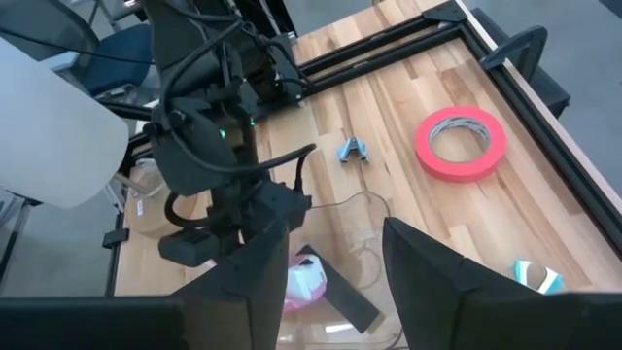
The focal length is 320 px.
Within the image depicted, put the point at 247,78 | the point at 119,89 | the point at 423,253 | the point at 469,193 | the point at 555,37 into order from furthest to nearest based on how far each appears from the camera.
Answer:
the point at 119,89, the point at 555,37, the point at 247,78, the point at 469,193, the point at 423,253

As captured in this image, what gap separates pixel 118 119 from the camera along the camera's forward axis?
0.457 meters

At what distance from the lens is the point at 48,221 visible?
2.099m

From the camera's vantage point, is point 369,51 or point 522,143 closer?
point 522,143

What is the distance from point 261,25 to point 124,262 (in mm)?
666

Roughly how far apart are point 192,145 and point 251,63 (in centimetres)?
32.1

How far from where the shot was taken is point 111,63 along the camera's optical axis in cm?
185.7

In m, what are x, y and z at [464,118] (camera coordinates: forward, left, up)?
(0.470, -0.234, 0.088)

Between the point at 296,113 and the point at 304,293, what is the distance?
0.382 meters

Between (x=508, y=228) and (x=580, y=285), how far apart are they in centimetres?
8.9

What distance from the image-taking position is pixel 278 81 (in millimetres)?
592

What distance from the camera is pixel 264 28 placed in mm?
860

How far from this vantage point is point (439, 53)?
0.563 meters

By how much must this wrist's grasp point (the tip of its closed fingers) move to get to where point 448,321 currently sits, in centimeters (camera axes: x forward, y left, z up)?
(-4.3, -1.9, -1.2)

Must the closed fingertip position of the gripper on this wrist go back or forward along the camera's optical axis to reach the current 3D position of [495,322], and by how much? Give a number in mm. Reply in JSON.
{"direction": "back", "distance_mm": 56}

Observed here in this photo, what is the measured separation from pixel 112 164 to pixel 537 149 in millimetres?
590

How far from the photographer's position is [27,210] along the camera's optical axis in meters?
2.225

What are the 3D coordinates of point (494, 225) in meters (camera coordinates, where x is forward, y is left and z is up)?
(0.406, -0.242, -0.063)

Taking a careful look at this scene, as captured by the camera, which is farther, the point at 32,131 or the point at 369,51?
the point at 369,51

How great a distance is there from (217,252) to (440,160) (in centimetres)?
32.4

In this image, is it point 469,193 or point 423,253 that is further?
point 469,193

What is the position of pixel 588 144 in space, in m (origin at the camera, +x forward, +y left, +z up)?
(1.174, -1.057, 0.122)

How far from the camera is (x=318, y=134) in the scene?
57.0cm

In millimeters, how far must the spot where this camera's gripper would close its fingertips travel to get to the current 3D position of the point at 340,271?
356

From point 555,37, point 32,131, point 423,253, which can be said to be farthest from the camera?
point 555,37

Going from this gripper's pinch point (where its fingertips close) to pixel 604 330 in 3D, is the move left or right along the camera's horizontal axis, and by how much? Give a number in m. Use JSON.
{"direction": "right", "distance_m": 0.024}

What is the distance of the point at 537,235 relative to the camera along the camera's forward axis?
0.384 metres
